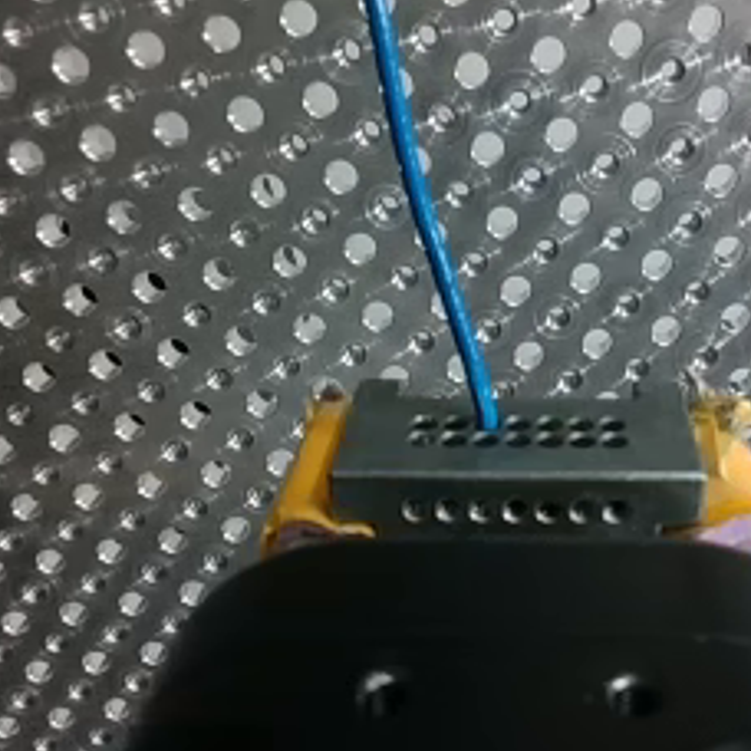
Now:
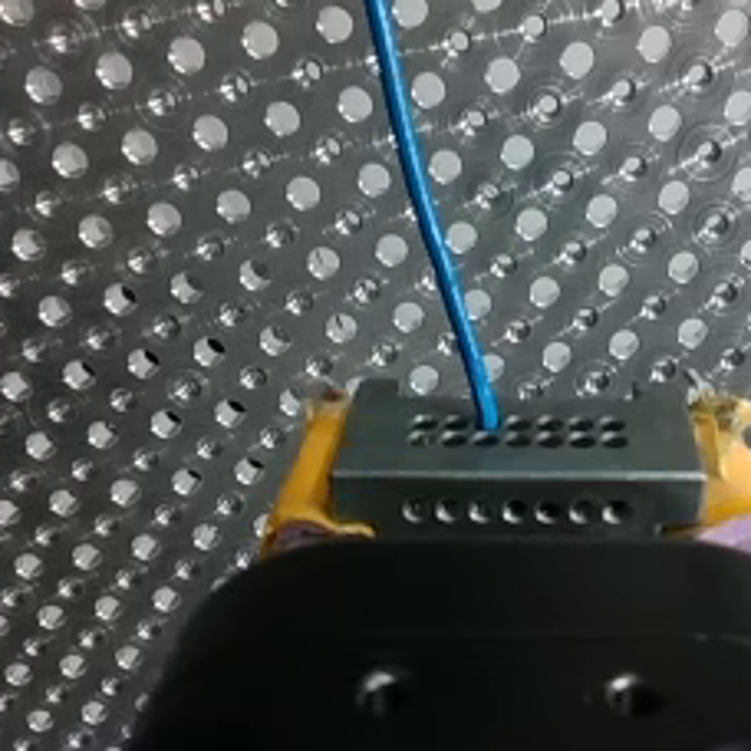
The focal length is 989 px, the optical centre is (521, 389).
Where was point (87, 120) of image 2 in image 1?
[43, 116]
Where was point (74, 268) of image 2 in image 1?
[32, 268]
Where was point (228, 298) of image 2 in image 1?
[192, 297]
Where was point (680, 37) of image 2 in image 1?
[652, 32]
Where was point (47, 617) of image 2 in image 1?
[11, 623]
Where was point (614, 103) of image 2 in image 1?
[585, 100]
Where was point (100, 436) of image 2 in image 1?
[61, 439]
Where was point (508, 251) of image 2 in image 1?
[479, 250]
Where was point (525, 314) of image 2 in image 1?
[496, 313]
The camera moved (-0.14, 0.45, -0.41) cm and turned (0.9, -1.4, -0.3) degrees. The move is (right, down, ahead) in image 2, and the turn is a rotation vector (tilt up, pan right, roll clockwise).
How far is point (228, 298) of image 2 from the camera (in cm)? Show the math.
In image 1: (192, 297)
Lens distortion: small
With the camera's turn undone = (192, 297) rotated by (-0.9, 1.4, 0.3) degrees = (219, 312)
Parallax in y = 312 − 298 = 14 px
Pixels from centre = 312 − 389 = -77 px
Depth = (focal length × move down − pixels from centre × move ahead) ÷ parallax = (989 × 0.45 − (-77) × (-0.41)) ÷ 14 = (445.05 − 31.57) ÷ 14 = 413.48 ÷ 14 = 29.5 cm
